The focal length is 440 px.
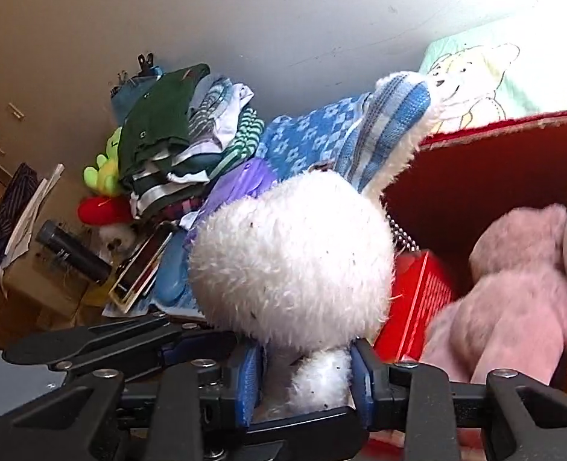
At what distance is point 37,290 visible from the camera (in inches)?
43.04

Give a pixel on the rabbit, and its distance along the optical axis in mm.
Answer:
(297, 265), 120 mm

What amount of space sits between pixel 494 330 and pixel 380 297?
9.9cm

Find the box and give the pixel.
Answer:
(484, 162)

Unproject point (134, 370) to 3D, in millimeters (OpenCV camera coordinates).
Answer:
(-65, 60, 181)

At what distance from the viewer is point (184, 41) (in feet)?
2.867

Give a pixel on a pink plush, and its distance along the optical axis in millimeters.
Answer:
(514, 301), 199 millimeters

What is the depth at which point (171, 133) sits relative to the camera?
720 millimetres

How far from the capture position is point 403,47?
68.2cm

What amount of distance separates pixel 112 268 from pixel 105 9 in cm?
60.8

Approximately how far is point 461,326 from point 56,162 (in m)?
1.865

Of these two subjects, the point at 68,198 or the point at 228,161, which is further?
the point at 68,198

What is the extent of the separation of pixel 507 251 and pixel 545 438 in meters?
0.186

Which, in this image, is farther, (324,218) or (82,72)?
(82,72)

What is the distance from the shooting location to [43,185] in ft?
3.838

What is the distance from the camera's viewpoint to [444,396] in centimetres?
8.1

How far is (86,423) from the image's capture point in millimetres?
69

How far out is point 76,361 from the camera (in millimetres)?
166

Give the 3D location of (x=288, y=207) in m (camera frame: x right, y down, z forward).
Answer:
(0.001, -0.006, 0.129)

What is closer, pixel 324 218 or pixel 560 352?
pixel 324 218
